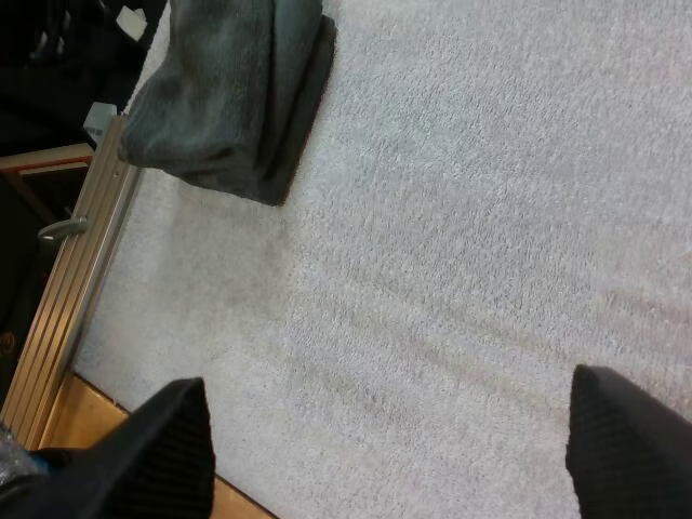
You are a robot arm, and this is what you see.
(1) Answer this for the image: the point at <385, 142> closer to the camera than the point at <168, 216>? Write 1 for yes and 0 for no.
Solution: 1
(2) I want to know how far the point at <49, 372> is from the camera. Reply in plain English.
Solution: Roughly 661 mm from the viewpoint.
(3) How far from the camera would you say the point at <434, 330> is? Reply in plain English.
Solution: 427 mm or so.
(4) What depth does the camera see the point at <249, 155> at? Reply in plain English.
Solution: The depth is 497 mm.
